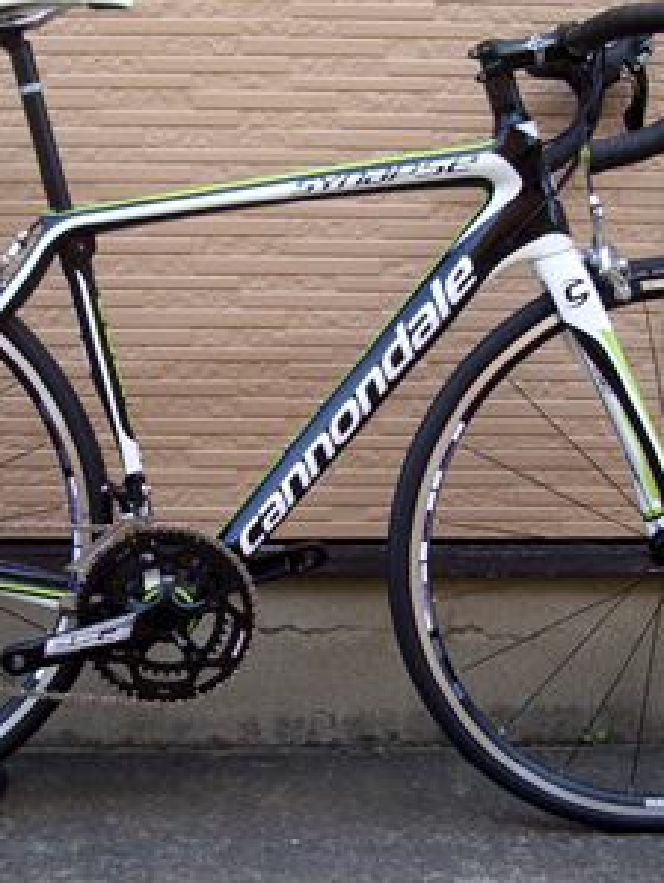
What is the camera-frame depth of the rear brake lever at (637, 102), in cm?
187.0
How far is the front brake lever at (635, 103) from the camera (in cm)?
187.0
